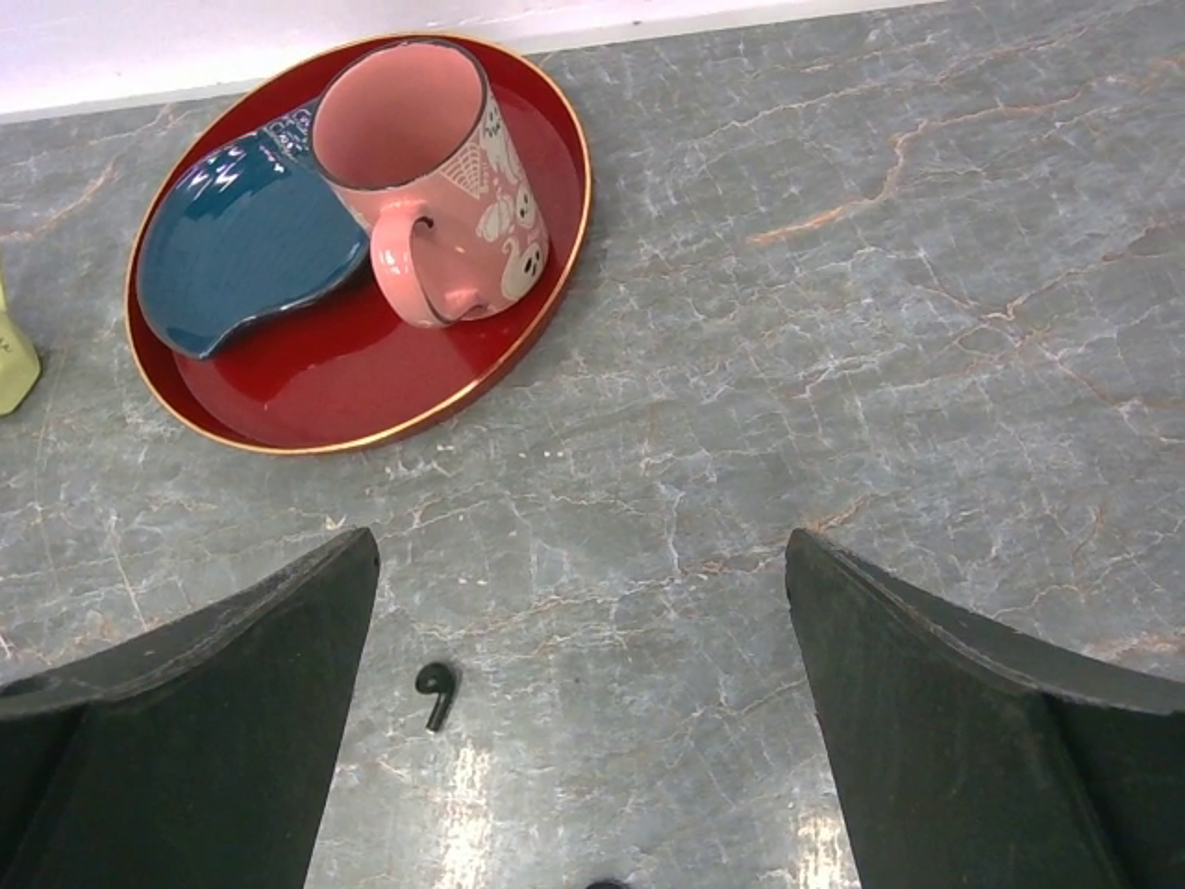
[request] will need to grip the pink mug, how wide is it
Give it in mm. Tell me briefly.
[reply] Looks like 80 millimeters.
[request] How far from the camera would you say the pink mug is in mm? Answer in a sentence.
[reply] The camera is 303 millimeters from the pink mug.
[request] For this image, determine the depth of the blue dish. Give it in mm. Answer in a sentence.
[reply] It's roughly 450 millimeters from the lens.
